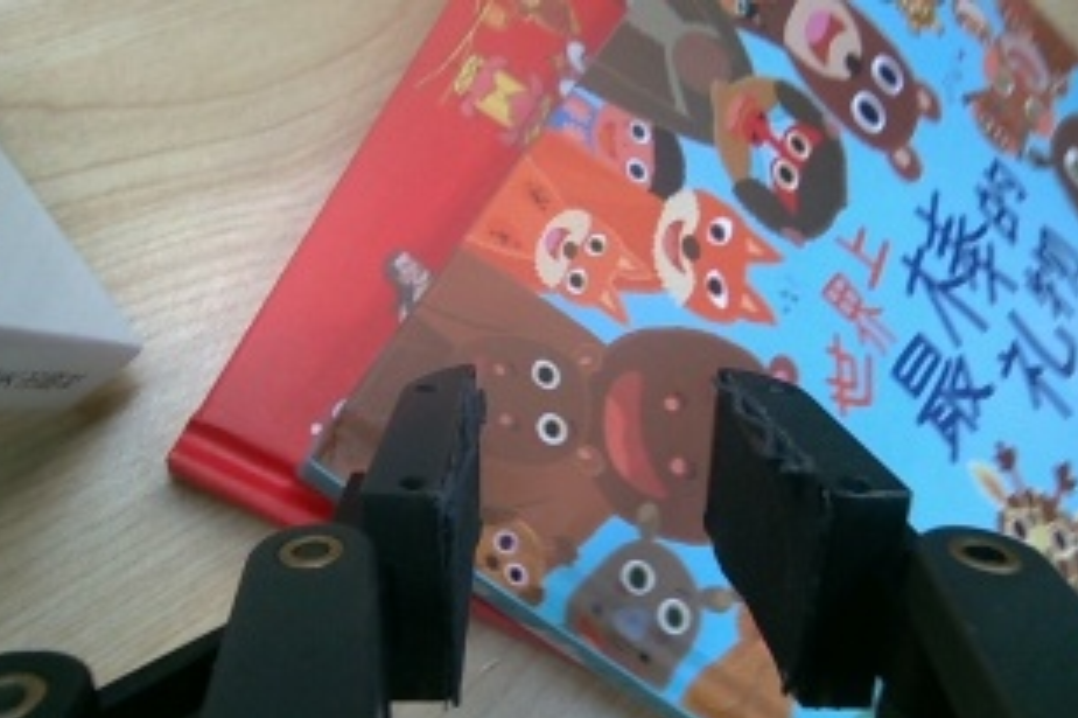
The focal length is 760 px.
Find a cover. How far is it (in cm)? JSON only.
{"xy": [845, 197], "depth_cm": 18.4}
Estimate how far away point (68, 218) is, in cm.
12.8
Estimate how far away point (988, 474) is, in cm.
18.1
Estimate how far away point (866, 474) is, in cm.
7.6
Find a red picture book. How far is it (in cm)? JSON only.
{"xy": [509, 47], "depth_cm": 16.4}
